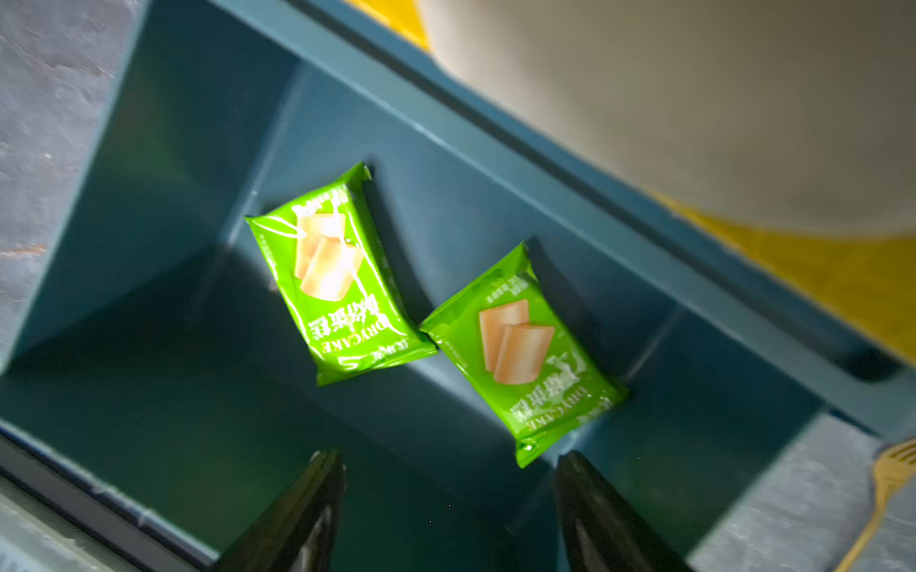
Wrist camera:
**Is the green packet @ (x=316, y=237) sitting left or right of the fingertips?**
Left, judging by the image.

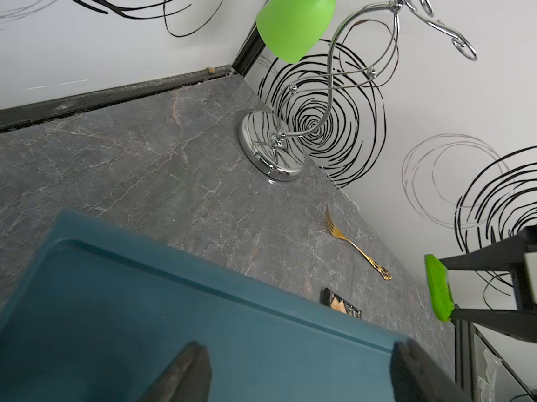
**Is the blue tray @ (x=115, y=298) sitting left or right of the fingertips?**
Left, judging by the image.

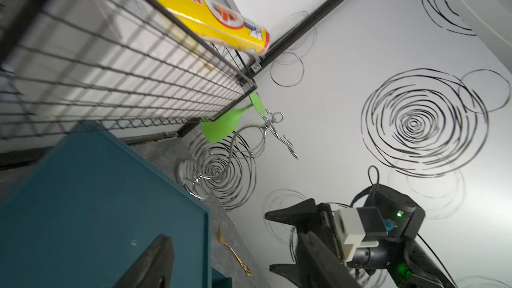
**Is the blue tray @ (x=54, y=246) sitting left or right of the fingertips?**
Left, judging by the image.

